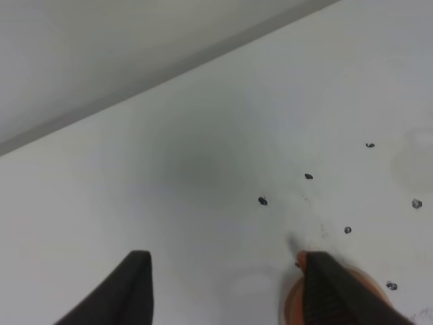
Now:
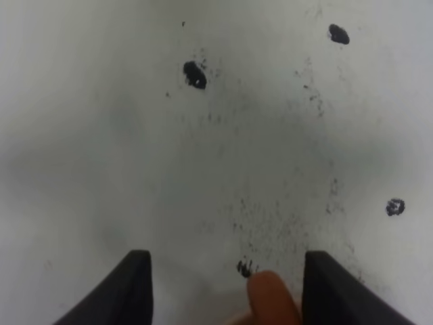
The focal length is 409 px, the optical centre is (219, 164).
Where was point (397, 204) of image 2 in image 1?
[347, 229]
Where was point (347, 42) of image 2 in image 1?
[312, 178]
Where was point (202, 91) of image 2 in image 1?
[266, 205]
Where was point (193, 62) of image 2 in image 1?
[261, 197]
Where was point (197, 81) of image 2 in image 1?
[264, 203]
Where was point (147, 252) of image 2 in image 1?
on the gripper
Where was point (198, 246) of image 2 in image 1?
[278, 258]
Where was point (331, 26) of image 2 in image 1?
[305, 174]
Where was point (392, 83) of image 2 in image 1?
[333, 188]
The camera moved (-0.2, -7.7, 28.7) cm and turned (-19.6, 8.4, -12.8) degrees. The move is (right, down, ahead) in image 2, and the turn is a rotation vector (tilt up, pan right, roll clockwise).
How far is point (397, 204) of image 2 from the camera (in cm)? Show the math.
Same point in image 1: (347, 229)
Lens distortion: small
Without the rotation = (347, 229) rotated by (19.6, -8.4, 12.8) degrees = (282, 108)
Parallax in x = 282 - 397 = -115 px
Pixels from centre = 282 - 219 = 63 px
Depth = (focal length * move right - pixels from centre * move ahead) / parallax = (409 * (-0.2) - 63 * 28.7) / (-115) = (-81.8 - 1808.1) / (-115) = -1889.9 / (-115) = 16.4 cm
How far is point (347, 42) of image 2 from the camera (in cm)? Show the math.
Same point in image 1: (312, 178)
Lens distortion: small
Without the rotation = (312, 178) rotated by (19.6, -8.4, 12.8) degrees = (263, 51)
Parallax in x = 263 - 347 = -84 px
Pixels from centre = 263 - 219 = 44 px
Depth = (focal length * move right - pixels from centre * move ahead) / parallax = (409 * (-0.2) - 44 * 28.7) / (-84) = (-81.8 - 1262.8) / (-84) = -1344.6 / (-84) = 16.0 cm
